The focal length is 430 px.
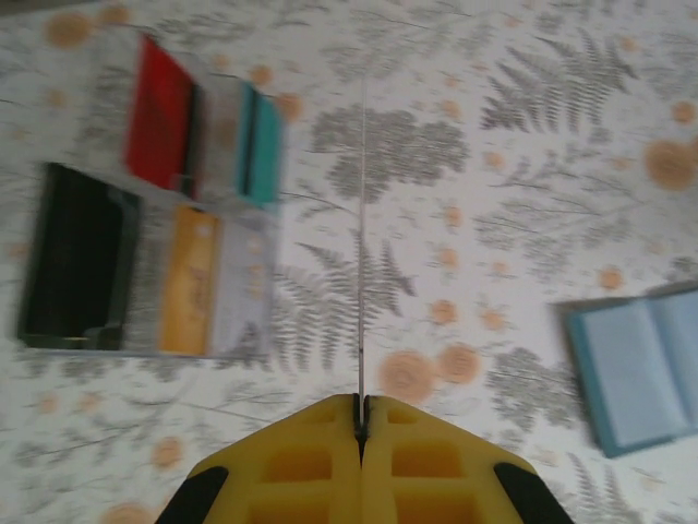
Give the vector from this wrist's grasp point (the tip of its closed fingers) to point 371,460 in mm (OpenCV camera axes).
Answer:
(1, -4, -29)

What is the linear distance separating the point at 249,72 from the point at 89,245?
0.702 feet

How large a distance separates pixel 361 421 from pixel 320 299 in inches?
9.75

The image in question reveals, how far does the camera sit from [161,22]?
1.225 feet

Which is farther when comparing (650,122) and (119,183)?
(650,122)

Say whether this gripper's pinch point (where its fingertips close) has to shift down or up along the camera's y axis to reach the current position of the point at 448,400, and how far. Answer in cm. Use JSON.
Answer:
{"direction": "down", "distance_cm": 6.6}

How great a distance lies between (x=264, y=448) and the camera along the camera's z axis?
2.71 inches

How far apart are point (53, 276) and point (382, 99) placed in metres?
0.28

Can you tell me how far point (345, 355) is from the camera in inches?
12.37

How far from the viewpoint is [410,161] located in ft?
1.15

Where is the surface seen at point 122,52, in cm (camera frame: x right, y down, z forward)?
(-20.0, -18.2, 36.5)

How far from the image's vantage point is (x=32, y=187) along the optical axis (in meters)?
0.33

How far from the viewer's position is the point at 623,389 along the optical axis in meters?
0.31

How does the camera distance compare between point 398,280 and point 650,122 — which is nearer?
point 398,280

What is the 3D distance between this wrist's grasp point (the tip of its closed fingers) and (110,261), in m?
0.20

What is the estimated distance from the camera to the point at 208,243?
10.43 inches

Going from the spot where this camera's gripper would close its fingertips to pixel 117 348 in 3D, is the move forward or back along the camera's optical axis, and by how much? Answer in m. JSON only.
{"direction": "forward", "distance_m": 0.135}

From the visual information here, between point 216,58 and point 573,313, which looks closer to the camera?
point 573,313

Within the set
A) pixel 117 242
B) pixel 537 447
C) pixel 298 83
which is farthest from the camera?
pixel 298 83

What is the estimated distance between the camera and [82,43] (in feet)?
1.20

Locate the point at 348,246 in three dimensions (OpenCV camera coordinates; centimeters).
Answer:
(-0.3, -1.3, 33.3)

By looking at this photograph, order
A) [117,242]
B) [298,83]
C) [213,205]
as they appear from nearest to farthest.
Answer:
1. [117,242]
2. [213,205]
3. [298,83]

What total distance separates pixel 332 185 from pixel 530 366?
0.681 feet

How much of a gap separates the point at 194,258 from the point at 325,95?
0.624ft

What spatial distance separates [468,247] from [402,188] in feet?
0.23

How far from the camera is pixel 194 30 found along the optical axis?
373 mm

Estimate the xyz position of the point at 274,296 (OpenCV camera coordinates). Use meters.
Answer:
(-0.059, 0.025, 0.322)
